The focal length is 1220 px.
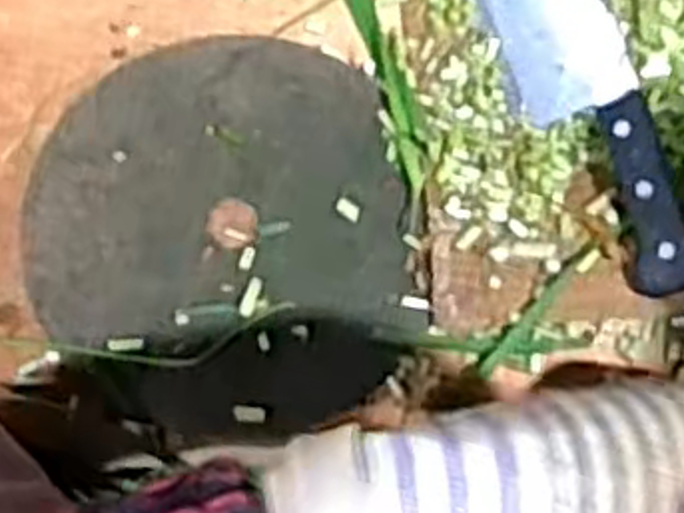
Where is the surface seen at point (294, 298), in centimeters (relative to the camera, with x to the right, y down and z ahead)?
(-2.4, 2.1, 59.9)

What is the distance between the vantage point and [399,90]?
2.077ft

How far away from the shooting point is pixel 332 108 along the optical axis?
630 mm

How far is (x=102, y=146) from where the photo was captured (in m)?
0.61

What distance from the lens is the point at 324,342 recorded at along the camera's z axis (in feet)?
1.95

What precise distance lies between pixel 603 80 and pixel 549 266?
3.84 inches

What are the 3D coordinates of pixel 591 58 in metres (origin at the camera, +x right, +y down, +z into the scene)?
(0.124, -0.099, 0.622)

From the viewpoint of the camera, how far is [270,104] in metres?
0.63

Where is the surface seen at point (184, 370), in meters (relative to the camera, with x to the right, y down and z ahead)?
(-0.077, 0.055, 0.586)

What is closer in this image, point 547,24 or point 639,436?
point 639,436

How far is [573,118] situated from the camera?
623mm

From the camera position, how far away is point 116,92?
0.63m

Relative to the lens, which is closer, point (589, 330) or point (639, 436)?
point (639, 436)

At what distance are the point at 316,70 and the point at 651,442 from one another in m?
0.35

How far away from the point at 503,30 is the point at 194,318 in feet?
0.72

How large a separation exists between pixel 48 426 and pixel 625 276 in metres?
0.29

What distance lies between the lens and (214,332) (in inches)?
23.24

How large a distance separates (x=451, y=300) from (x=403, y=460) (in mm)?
274

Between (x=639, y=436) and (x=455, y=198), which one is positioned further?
(x=455, y=198)

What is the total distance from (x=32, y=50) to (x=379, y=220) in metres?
0.20

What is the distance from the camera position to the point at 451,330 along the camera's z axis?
598mm
